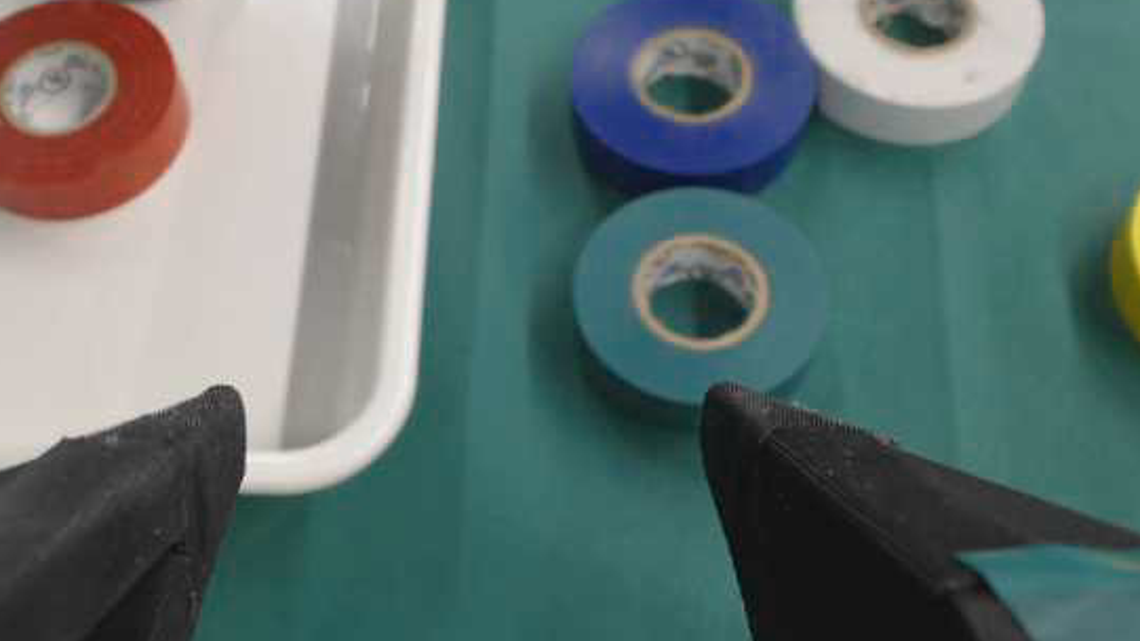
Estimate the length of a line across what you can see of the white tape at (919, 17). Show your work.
Physical size ≈ 7.4 cm
Opposite edges: (801, 34), (1044, 34)
Size in the image = 1044 − 801 = 243 px
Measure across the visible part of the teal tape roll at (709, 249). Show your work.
Physical size ≈ 7.1 cm
Opposite edges: (580, 332), (818, 260)
Size in the image = √((818 − 580)² + (332 − 260)²) = 249 px
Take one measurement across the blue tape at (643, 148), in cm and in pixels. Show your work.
Physical size ≈ 7.3 cm
Opposite edges: (573, 93), (815, 85)
Size in the image = √((815 − 573)² + (93 − 85)²) = 242 px
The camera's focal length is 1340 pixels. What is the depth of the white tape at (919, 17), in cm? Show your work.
Depth = focal length × physical size ÷ size in the image = 1340 × 7.4 ÷ 243 = 40.8 cm
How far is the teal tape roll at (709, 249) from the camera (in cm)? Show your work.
Depth = focal length × physical size ÷ size in the image = 1340 × 7.1 ÷ 249 = 38.2 cm
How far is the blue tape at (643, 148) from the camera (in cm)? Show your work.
Depth = focal length × physical size ÷ size in the image = 1340 × 7.3 ÷ 242 = 40.4 cm
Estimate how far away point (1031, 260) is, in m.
0.394
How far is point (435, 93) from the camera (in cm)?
38.8
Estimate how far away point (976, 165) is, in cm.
41.1
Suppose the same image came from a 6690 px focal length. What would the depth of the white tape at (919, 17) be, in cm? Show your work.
Depth = focal length × physical size ÷ size in the image = 6690 × 7.4 ÷ 243 = 203.7 cm
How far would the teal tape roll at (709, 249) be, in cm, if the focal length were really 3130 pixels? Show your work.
Depth = focal length × physical size ÷ size in the image = 3130 × 7.1 ÷ 249 = 89.2 cm
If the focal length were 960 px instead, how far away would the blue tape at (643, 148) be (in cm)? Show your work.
Depth = focal length × physical size ÷ size in the image = 960 × 7.3 ÷ 242 = 29.0 cm
